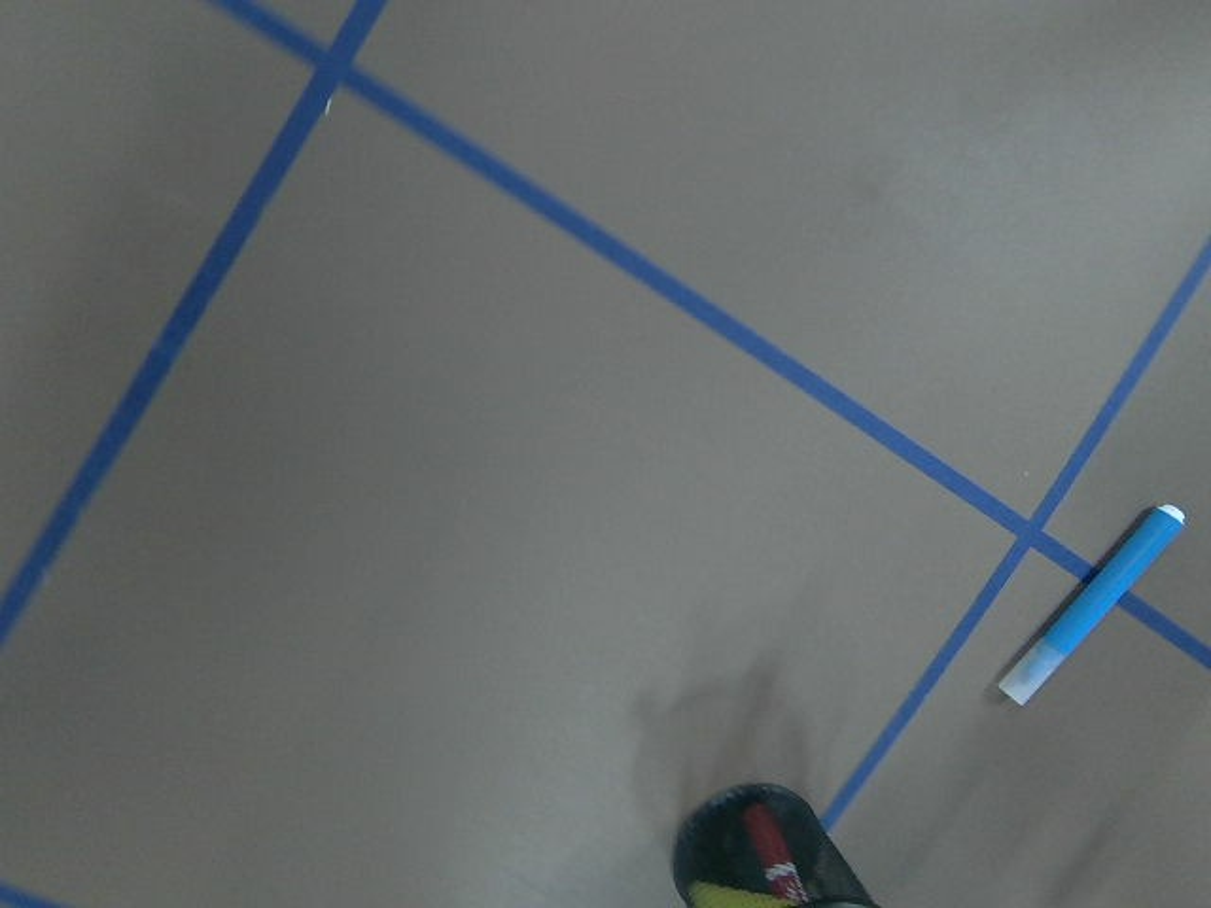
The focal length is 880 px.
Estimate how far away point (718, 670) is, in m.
0.440
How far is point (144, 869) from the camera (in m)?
0.405
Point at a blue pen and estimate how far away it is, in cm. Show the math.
Location: (1162, 524)
Edge pixels: (1010, 695), (1177, 509)
Size in the image = sqrt((1177 - 1010)^2 + (695 - 509)^2) = 250 px
Physical size: about 13.1 cm
Depth = focal length * physical size / size in the image = 880 * 13.1 / 250 = 46.1 cm
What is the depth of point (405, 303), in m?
0.378
